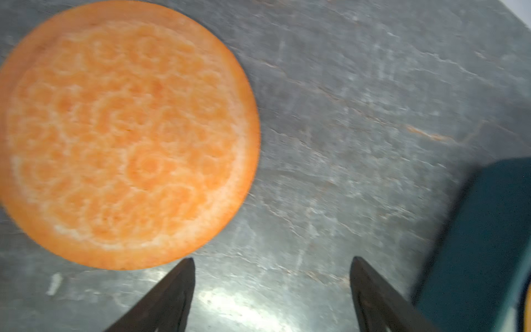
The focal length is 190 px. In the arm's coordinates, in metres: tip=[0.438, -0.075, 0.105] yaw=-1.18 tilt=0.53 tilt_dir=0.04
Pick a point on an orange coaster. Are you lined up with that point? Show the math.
Orange coaster: at (130, 123)
Going straight down, the gripper lands at: (248, 222)
Offset right in the image ~ -0.101 m
Offset up in the image ~ 0.085 m
Image right, in the arm's axes = (cos(yaw), sin(yaw)) = (cos(-1.18), sin(-1.18)) = (0.381, -0.925)
Image up, in the arm's axes = (-sin(yaw), cos(yaw)) = (0.925, 0.381)
Move = offset right * image right + offset up * image up = -0.101 * (0.381, -0.925) + 0.085 * (0.925, 0.381) = (0.040, 0.126) m
New position = tip + move = (0.438, -0.075) + (0.040, 0.126) = (0.478, 0.051) m
Length of the move = sqrt(0.040**2 + 0.126**2) = 0.132 m
Lined up (within 0.02 m)? 0.132 >= 0.02, so no
